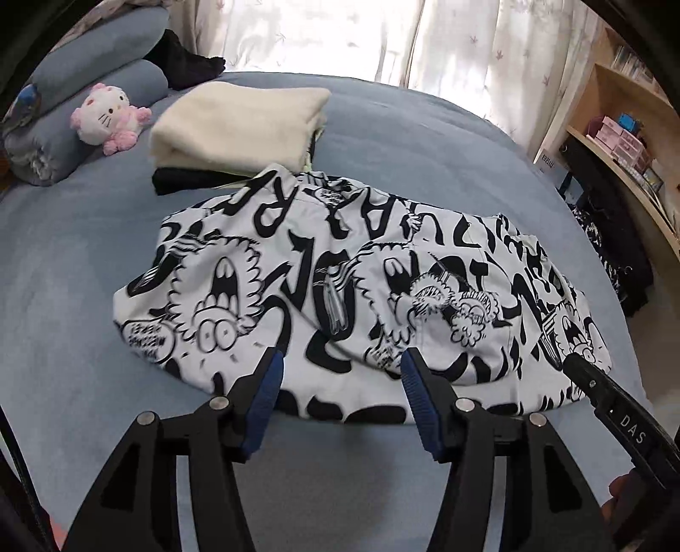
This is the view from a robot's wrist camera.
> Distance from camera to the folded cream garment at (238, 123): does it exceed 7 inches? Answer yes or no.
yes
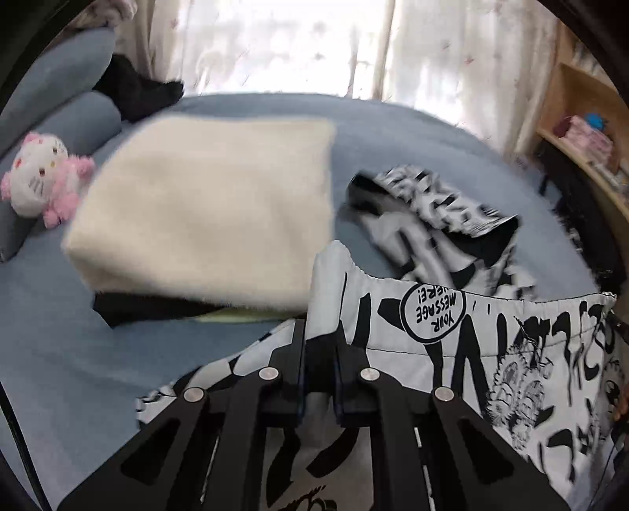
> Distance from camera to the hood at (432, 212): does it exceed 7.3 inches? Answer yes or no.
yes
